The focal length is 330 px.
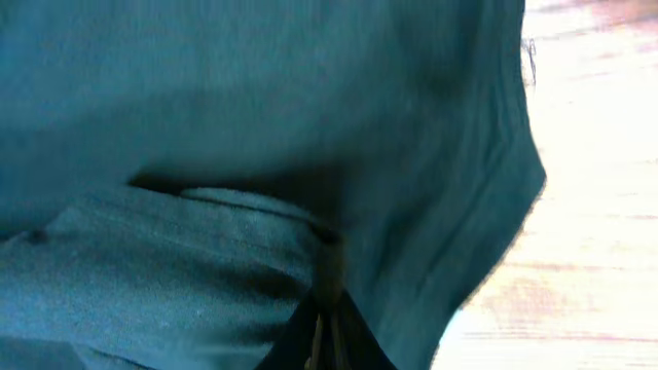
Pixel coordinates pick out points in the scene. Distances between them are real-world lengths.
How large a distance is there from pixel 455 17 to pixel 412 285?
13.2 centimetres

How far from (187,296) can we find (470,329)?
158 mm

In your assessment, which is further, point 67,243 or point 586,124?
point 67,243

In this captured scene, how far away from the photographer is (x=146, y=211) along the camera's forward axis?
0.609ft

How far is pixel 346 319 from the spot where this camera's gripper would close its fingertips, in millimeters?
24

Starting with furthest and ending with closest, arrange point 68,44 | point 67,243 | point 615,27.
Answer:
point 67,243 → point 68,44 → point 615,27

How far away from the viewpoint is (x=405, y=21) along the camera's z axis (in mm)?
145

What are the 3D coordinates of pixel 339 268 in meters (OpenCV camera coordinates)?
(0.007, 0.046, 0.181)

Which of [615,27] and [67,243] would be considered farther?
[67,243]

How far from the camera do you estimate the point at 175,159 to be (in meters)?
0.18

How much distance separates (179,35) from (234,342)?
0.541ft

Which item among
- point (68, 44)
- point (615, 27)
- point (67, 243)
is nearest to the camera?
point (615, 27)

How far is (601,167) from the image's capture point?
0.15 m

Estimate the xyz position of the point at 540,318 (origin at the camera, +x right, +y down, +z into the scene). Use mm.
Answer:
(115, 72, 177)

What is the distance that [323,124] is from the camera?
0.541 feet

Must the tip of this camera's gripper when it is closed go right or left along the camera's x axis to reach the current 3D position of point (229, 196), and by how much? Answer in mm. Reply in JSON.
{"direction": "left", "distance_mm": 51}

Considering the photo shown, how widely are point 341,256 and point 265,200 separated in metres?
0.05

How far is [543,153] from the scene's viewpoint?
153 millimetres

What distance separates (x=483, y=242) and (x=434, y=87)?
0.268ft

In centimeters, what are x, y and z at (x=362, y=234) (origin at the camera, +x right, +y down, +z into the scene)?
(1.9, 2.7, 17.4)

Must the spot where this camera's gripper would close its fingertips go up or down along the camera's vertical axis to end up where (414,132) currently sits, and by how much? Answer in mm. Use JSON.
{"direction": "up", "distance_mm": 59}

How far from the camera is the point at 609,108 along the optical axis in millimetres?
144

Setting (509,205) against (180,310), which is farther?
(180,310)

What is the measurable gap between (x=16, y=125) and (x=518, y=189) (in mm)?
268

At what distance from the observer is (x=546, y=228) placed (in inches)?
6.42

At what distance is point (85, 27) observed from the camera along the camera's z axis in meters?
0.16

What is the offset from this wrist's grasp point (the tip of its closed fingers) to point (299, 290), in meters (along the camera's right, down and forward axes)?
(-0.014, 0.024, 0.089)
